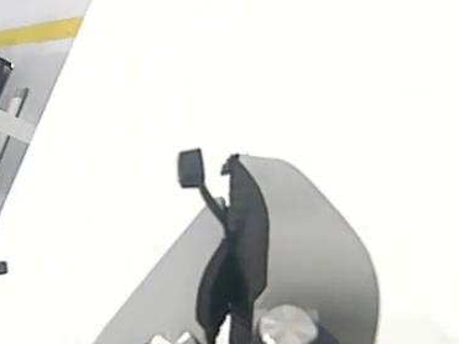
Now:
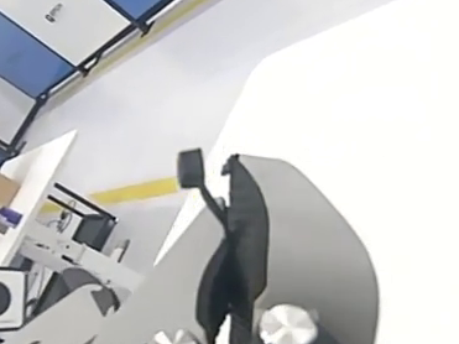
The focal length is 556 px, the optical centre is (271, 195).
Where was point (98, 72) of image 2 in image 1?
out of view
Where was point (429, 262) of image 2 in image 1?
[275, 151]
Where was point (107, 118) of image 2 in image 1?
out of view
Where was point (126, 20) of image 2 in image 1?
out of view
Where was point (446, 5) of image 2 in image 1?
out of view
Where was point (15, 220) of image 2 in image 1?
out of view
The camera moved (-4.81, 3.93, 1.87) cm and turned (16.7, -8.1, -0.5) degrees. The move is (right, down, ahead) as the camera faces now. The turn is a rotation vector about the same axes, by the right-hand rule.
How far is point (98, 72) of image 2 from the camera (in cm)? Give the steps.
Same point in image 1: out of view, so can't triangulate
Depth ≈ 502.1 cm
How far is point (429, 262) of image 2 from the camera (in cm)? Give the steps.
Same point in image 1: (275, 151)
Lens distortion: small
With the camera's turn undone = (275, 151) rotated by (-16.7, 8.1, 0.5) degrees = (355, 316)
Shift in x = 355 - 429 = -74 px
Pixels from centre = 355 - 271 = 84 px
Depth = (focal length · move right - pixels from centre · move ahead) / shift = (556 · (-4.81) - 84 · 1.87) / (-74) = (-2674.36 - 157.08) / (-74) = -2831.44 / (-74) = 38.3 cm
